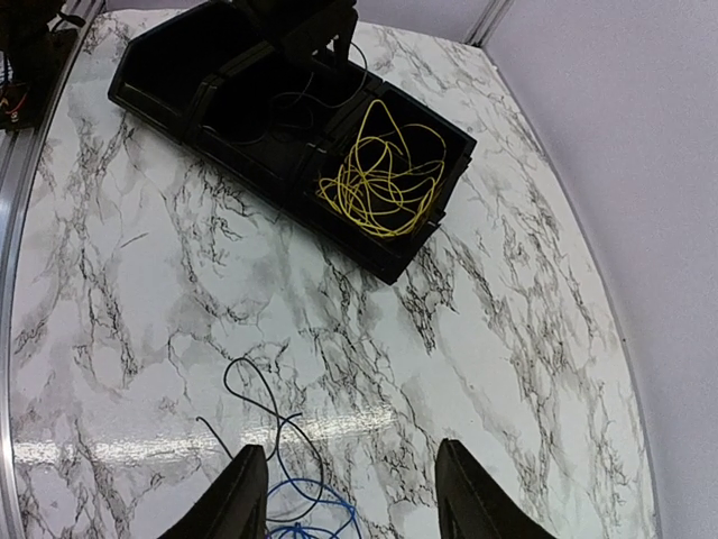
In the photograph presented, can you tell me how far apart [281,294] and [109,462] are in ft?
0.673

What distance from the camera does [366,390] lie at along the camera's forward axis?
1.056ft

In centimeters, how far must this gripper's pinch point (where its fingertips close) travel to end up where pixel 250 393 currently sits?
22.0

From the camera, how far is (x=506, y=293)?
16.28 inches

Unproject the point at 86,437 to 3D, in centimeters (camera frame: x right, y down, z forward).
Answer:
(-20.5, 13.3, 23.3)

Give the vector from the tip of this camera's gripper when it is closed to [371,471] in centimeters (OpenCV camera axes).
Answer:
(1.7, 11.9, 19.9)

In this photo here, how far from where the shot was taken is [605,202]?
495 millimetres

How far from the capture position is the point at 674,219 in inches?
15.21

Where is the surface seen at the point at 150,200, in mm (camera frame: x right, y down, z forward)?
(-190, -63, 332)

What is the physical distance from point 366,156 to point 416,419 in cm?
27.9

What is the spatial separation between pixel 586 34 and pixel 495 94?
0.199m

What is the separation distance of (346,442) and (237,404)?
0.309 feet

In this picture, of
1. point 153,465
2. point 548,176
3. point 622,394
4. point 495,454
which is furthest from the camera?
point 548,176

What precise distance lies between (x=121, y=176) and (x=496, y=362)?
1.390ft

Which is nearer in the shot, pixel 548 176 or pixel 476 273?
pixel 476 273

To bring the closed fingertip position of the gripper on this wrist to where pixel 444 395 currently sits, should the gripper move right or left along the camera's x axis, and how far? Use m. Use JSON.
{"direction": "right", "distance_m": 0.087}

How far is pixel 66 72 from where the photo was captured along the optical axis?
0.364 metres

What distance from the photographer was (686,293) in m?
0.375

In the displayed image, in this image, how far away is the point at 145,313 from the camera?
291mm

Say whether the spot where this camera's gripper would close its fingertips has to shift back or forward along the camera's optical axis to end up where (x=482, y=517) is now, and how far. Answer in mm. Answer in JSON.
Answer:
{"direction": "back", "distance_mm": 32}

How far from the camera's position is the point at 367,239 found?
0.334 m

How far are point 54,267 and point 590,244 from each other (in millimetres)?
672

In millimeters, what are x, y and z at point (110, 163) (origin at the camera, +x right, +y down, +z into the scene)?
(-244, -105, 334)

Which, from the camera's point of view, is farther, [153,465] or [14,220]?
[14,220]

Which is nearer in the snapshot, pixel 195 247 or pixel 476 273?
pixel 195 247

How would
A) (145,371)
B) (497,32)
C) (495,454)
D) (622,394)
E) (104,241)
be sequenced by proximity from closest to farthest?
(145,371) → (104,241) → (495,454) → (622,394) → (497,32)

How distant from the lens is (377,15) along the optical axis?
629 mm
